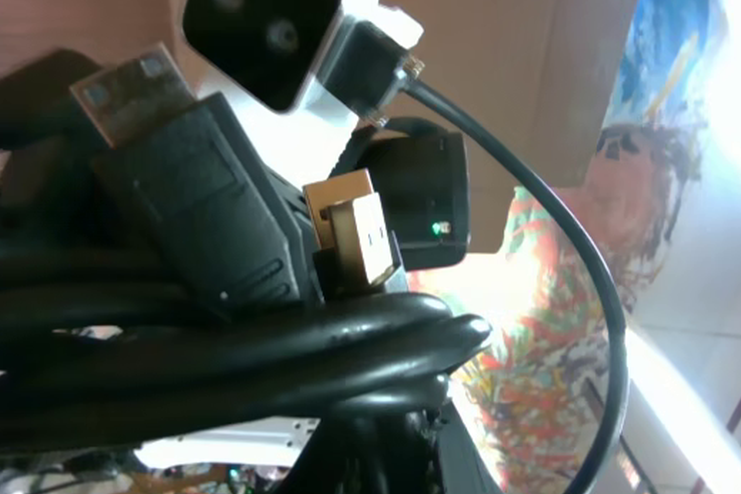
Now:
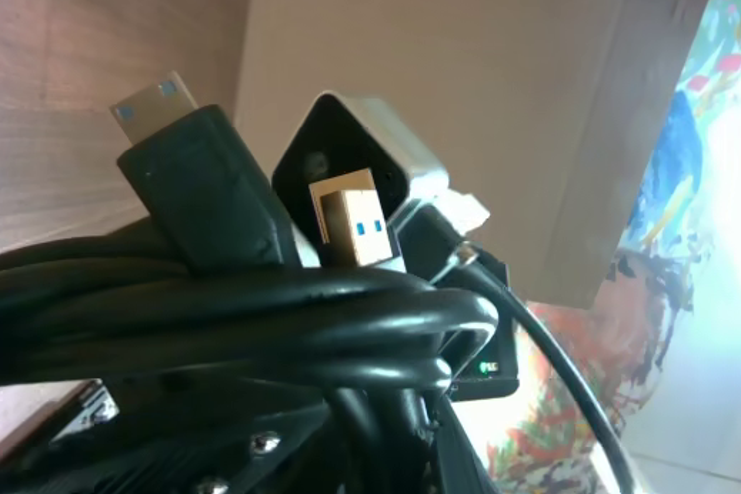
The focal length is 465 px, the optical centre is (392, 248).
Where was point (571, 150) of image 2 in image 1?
[546, 13]
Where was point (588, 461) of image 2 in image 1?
[602, 339]
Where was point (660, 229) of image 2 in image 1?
[664, 97]
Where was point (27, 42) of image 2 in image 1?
out of view
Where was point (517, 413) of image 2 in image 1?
[529, 302]
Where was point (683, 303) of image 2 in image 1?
[690, 173]
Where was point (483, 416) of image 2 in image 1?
[496, 309]
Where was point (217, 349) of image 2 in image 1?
on the gripper
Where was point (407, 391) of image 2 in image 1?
moved
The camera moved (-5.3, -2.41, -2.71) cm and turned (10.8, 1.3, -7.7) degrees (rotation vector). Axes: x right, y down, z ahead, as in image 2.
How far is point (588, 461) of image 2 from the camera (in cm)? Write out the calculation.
In image 1: (602, 339)
Lens distortion: small
Corrected for the turn = (602, 339) rotated by (-10.8, -1.3, 7.7) degrees = (581, 462)
Disparity in x = 581 − 588 = -7 px, too small to triangulate
Depth by eye ≈ 281.1 cm
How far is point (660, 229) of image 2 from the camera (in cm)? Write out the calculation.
In image 1: (664, 97)
Lens distortion: small
Corrected for the turn = (664, 97) rotated by (-10.8, -1.3, 7.7) degrees = (652, 225)
Disparity in x = 652 − 660 = -8 px, too small to triangulate
Depth by eye ≈ 244.0 cm
